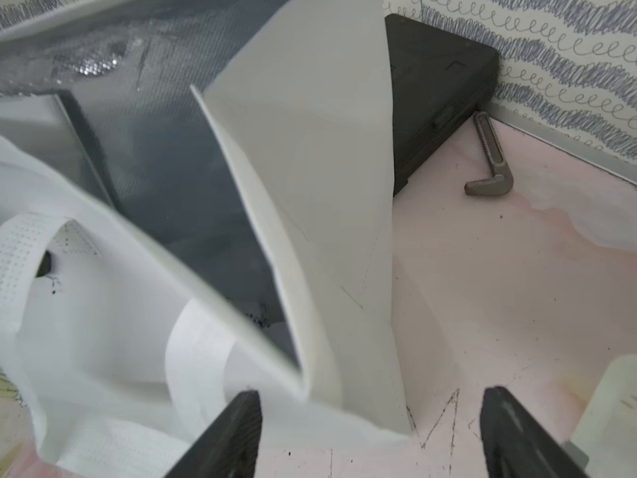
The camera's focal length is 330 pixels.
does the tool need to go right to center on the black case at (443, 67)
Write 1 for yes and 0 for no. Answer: 1
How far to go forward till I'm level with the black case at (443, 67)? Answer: Roughly 14.4 in ahead of the tips.
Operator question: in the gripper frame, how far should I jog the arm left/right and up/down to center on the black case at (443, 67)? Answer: You'd move 3.4 in to the right and 2.2 in up.
